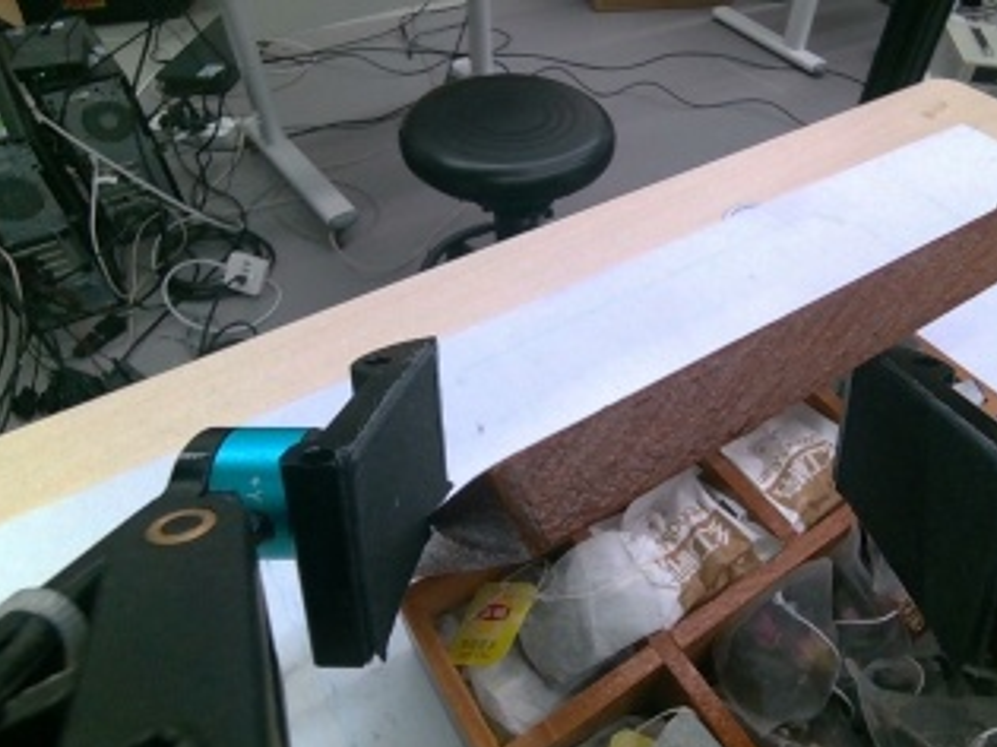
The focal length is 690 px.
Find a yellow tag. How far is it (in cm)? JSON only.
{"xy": [495, 612], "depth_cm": 23.5}
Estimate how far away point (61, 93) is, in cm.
124.7
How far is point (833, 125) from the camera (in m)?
0.596
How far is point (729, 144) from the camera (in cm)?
183.5
